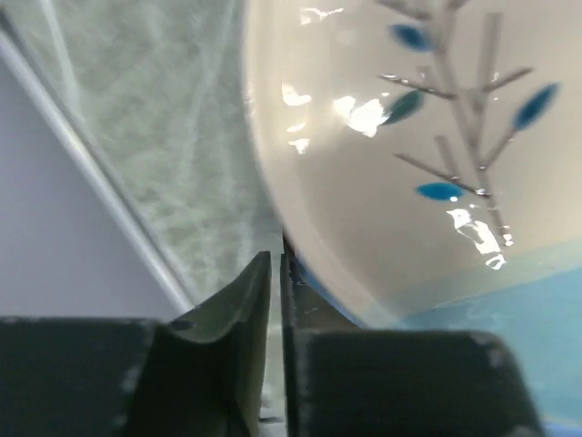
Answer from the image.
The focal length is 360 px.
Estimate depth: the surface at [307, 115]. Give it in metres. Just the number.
0.157

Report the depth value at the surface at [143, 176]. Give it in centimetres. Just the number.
18.9

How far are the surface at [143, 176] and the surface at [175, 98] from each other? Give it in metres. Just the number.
0.047

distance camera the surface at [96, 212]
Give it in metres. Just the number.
0.207

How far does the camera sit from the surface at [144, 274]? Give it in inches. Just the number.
8.8

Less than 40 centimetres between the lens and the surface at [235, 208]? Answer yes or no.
Yes.

